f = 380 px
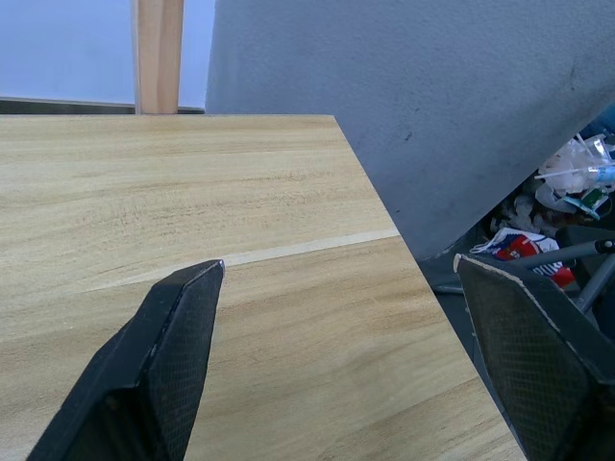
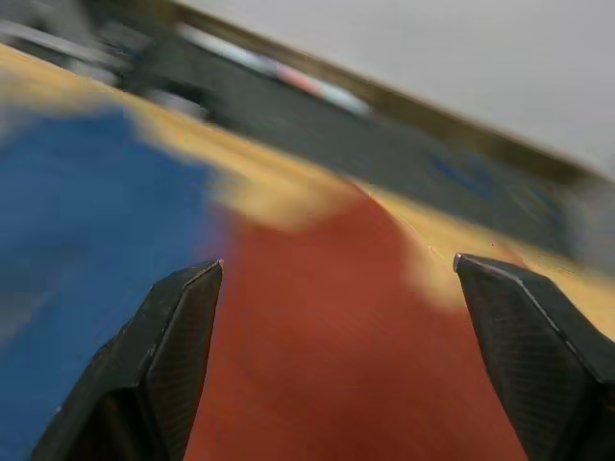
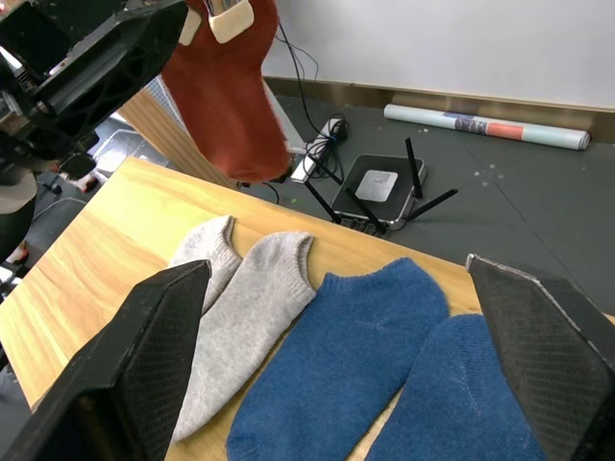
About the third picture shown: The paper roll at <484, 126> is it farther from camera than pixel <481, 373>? Yes.
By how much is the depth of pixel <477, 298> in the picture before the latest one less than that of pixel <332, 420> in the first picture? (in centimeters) 4.6 centimeters.
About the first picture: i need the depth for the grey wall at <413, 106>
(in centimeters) Approximately 54.8 centimeters.
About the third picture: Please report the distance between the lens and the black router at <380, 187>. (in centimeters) Approximately 110.8 centimeters.
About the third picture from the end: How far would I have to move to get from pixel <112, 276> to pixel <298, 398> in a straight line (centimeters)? Approximately 9.0 centimeters.
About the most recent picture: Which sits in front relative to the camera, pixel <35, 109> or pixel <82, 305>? Pixel <35, 109>.
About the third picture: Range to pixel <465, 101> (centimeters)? Approximately 109.7 centimeters.
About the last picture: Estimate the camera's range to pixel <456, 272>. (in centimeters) Approximately 26.1 centimeters.
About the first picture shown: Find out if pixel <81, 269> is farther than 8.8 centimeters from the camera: Yes.
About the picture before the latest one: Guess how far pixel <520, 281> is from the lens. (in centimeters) Approximately 7.4 centimeters.
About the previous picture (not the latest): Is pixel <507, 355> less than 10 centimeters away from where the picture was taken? Yes.
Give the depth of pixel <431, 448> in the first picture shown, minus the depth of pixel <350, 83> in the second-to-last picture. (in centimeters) -94.1 centimeters.
